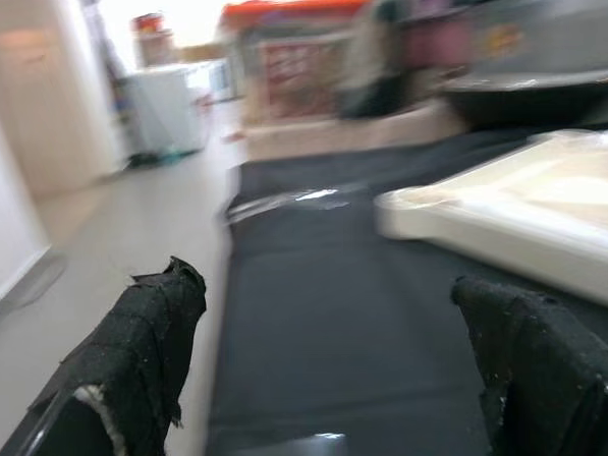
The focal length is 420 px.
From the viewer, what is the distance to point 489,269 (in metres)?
0.349

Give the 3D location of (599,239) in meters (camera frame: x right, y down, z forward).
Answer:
(0.217, 0.009, 0.304)

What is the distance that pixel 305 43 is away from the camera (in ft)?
3.054

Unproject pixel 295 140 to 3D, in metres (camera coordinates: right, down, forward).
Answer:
(-0.019, -0.203, 0.974)

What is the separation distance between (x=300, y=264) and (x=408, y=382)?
6.37 inches

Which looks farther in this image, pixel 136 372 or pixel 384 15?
pixel 384 15

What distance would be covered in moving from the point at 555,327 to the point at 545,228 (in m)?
0.301

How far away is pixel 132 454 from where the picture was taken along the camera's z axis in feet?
0.219

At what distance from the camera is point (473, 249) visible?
0.364 metres

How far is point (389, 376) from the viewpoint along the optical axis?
0.252m

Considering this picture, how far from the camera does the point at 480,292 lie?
9.4 centimetres

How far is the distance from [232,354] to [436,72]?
0.937 metres

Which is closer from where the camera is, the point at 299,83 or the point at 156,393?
the point at 156,393

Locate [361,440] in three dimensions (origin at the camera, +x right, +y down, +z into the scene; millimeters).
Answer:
(30, 110, 214)

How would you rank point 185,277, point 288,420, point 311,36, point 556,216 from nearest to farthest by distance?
point 185,277
point 288,420
point 556,216
point 311,36

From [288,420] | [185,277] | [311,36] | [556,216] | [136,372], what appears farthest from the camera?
[311,36]

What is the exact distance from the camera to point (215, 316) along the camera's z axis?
1.078ft

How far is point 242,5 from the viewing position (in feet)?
2.956

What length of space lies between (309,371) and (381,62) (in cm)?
87.9

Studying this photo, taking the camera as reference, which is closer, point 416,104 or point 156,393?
point 156,393

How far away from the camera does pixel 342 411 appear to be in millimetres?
231

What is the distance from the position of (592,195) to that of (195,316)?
46.0cm
